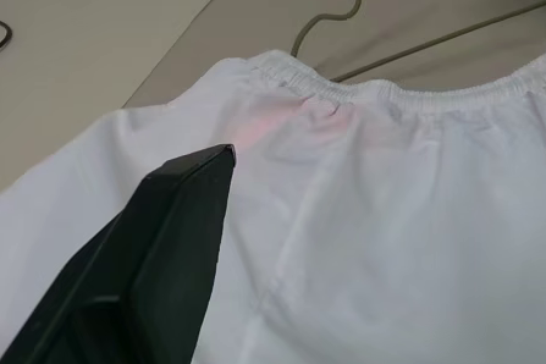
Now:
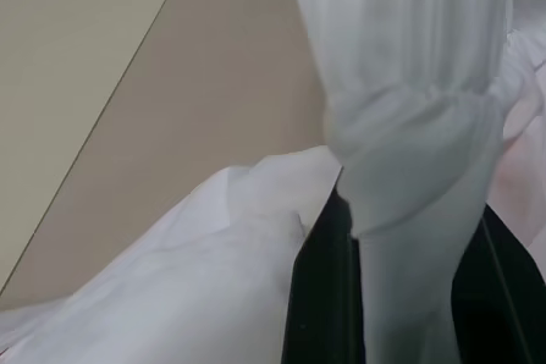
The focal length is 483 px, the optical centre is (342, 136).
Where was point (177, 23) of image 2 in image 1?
[150, 94]
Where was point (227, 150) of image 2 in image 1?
hidden
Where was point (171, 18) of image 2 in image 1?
[146, 90]
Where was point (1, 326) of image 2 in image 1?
out of view
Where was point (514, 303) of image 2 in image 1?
on the gripper
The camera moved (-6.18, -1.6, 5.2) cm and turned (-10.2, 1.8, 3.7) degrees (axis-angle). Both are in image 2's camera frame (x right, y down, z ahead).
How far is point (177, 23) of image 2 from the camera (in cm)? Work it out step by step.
In image 1: (150, 94)
Lens distortion: small
Without the rotation = (150, 94) rotated by (10.2, -1.8, -3.7) degrees = (121, 18)
Parallax in x = 121 - 177 = -56 px
Pixels from centre = 121 - 342 = -221 px
Depth = (focal length * move right - pixels from centre * move ahead) / parallax = (483 * (-6.18) - (-221) * 5.2) / (-56) = (-2984.94 - (-1149.2)) / (-56) = -1835.74 / (-56) = 32.8 cm
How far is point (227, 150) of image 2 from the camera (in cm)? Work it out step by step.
In image 1: hidden, so can't triangulate
Estimated depth ≈ 24.3 cm
